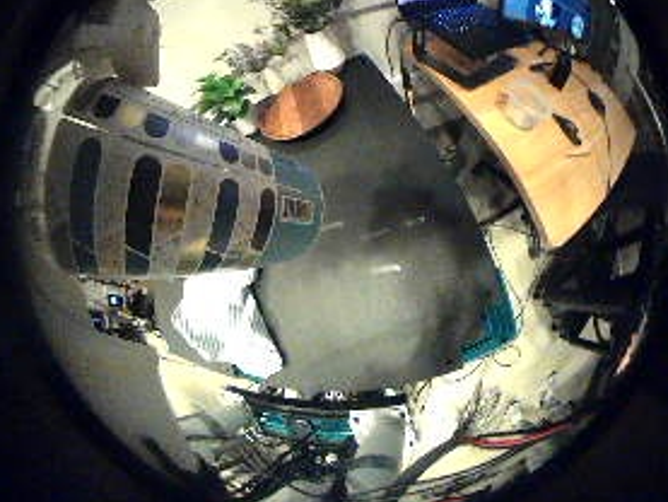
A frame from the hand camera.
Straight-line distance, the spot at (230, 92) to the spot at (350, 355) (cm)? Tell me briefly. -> Somewhere around 64.3 centimetres.
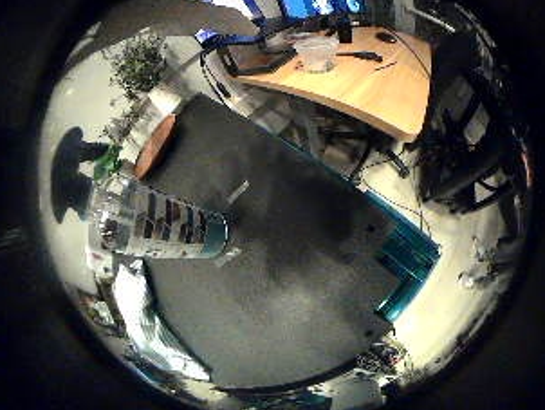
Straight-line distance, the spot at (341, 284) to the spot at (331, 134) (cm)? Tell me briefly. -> Somewhere around 109.2 centimetres.
